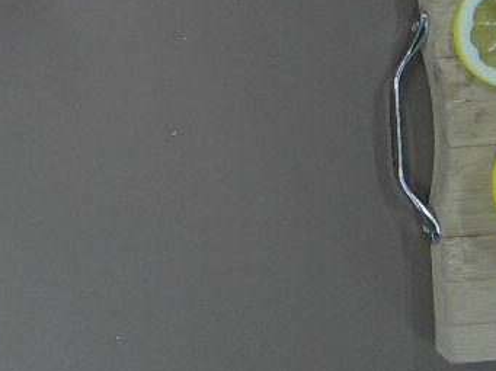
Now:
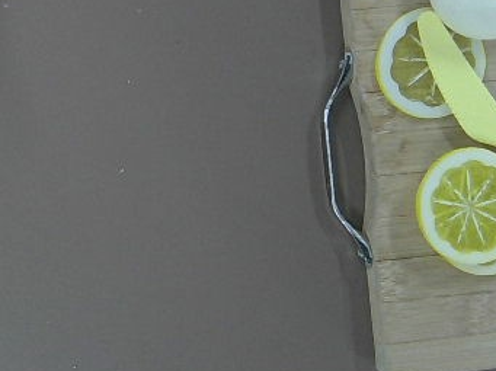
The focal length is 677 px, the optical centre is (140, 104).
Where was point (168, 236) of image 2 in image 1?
[221, 205]
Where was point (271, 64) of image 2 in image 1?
[338, 25]
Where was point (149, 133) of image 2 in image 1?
[204, 94]
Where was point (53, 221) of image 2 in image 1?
[99, 185]
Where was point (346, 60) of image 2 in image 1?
[422, 22]
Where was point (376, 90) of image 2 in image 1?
[452, 56]
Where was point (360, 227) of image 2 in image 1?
[426, 202]
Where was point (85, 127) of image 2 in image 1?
[136, 86]
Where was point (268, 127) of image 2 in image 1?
[332, 92]
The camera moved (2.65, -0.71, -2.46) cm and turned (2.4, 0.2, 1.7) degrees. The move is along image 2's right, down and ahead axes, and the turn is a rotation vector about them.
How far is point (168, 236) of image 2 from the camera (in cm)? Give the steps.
Match in image 1: (221, 205)
Lens distortion: small
Corrected for the turn = (221, 205) rotated by (-2.4, -0.2, -1.7) degrees = (223, 232)
Disparity in x = 223 − 168 = 55 px
Pixels from centre = 223 − 140 = 83 px
Depth = (focal length × move right − pixels from centre × move ahead) ÷ disparity = (677 × 2.65 − 83 × (-2.46)) ÷ 55 = (1794.05 − (-204.18)) ÷ 55 = 1998.23 ÷ 55 = 36.3 cm
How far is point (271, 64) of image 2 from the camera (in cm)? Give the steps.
Match in image 1: (338, 25)
Lens distortion: small
Corrected for the turn = (338, 25) rotated by (-2.4, -0.2, -1.7) degrees = (333, 48)
Disparity in x = 333 − 271 = 62 px
Pixels from centre = 333 − 140 = 193 px
Depth = (focal length × move right − pixels from centre × move ahead) ÷ disparity = (677 × 2.65 − 193 × (-2.46)) ÷ 62 = (1794.05 − (-474.78)) ÷ 62 = 2268.83 ÷ 62 = 36.6 cm
